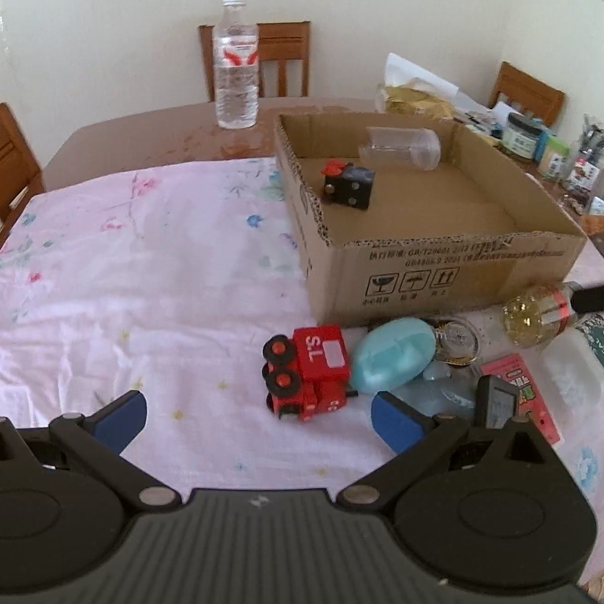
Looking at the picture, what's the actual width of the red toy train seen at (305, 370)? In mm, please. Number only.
48
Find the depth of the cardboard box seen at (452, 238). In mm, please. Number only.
181
